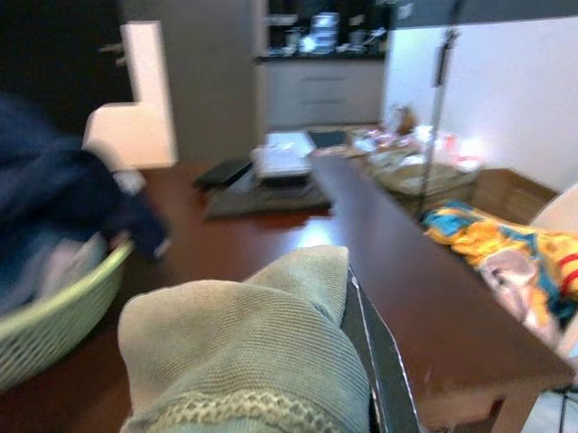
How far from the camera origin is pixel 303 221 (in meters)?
0.593

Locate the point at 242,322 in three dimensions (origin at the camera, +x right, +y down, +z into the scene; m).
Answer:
(-0.011, 0.023, 0.078)

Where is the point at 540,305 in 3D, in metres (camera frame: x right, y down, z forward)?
(0.401, 0.148, 0.592)

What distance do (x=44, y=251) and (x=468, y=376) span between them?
1.168 feet

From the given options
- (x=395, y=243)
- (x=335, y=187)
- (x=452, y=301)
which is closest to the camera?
(x=452, y=301)

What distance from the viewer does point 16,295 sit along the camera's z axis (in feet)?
0.808

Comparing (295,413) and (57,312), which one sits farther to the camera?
(57,312)

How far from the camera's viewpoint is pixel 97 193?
0.300 metres

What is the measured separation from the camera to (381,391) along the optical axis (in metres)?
0.067

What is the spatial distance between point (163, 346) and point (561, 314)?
0.709 m

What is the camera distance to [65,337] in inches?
11.33

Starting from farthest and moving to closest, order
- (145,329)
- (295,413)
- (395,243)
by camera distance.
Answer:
1. (395,243)
2. (145,329)
3. (295,413)

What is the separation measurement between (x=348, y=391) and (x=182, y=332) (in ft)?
0.145

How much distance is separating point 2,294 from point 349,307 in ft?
0.845

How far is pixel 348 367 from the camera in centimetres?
6.5

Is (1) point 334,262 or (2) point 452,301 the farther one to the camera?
(2) point 452,301

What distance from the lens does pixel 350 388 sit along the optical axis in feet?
0.206

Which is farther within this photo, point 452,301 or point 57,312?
point 452,301

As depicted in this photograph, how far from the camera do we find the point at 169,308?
93 millimetres

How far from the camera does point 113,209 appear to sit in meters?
0.314

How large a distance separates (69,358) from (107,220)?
0.122 metres

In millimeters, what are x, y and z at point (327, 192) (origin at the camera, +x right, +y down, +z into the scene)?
(67, -41, 705)
